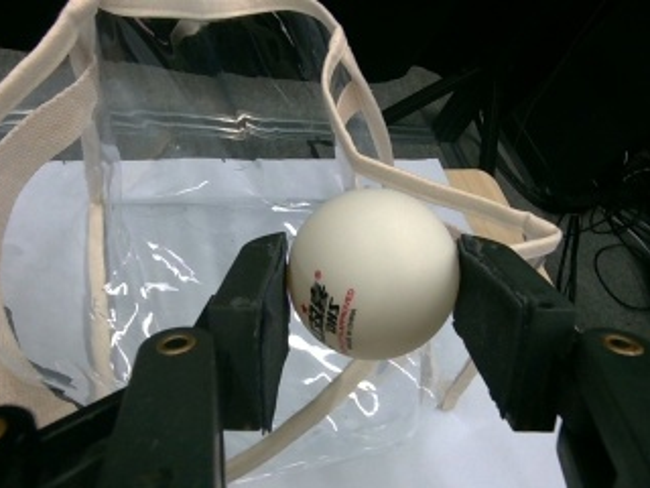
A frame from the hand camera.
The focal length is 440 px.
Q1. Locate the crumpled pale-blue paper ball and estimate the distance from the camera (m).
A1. I don't see any crumpled pale-blue paper ball in this image.

Q2. Give me the depth of the spot at (x=277, y=440). Use a full sentence.
A2. In this image, the depth of the spot at (x=277, y=440) is roughly 0.124 m.

Q3. Any white ping-pong ball in view?
A3. yes

Q4. does the spot at (x=415, y=379) sit further than 0.6 m away from the lens
A4. no

